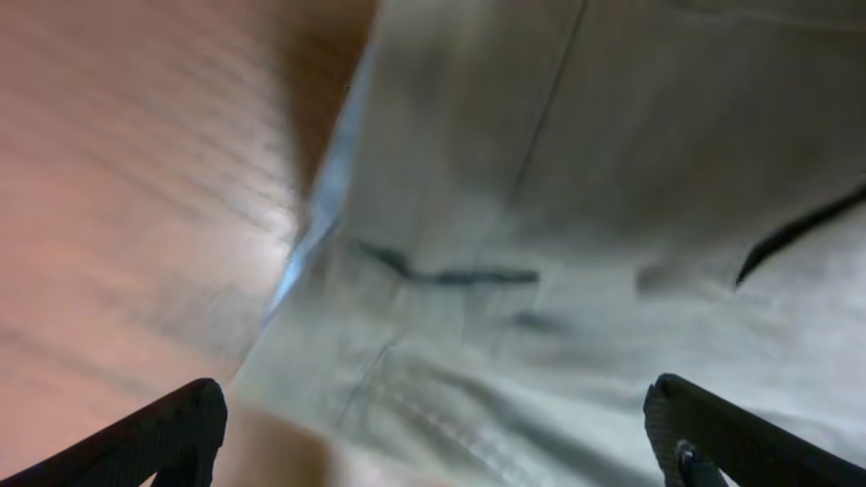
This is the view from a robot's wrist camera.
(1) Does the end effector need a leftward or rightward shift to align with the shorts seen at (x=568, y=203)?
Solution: Right, I think.
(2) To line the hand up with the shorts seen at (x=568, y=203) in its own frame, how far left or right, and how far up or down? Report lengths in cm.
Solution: Shift 3.9cm to the right and 2.7cm up.
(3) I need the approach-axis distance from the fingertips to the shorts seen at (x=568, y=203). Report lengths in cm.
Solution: 4.8cm ahead.
